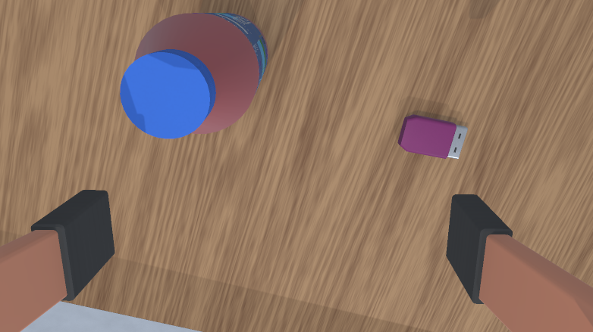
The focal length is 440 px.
Input: Give the horizontal offset in the image from the fingertips to the bottle at pixel [185, 83].
Output: Roughly 3.3 centimeters to the left for the bottle at pixel [185, 83].
Input: Figure out whether the plug at pixel [432, 137] lies left or right of the hand.
Output: Right, no doubt.
Input: Measured only along the gripper's pointing direction, how far away from the fingertips is the bottle at pixel [185, 83]?
Output: Around 1.9 centimeters to go.
Input: remaining fingertip advance to the plug at pixel [432, 137]?
Output: Around 18.9 centimeters to go.
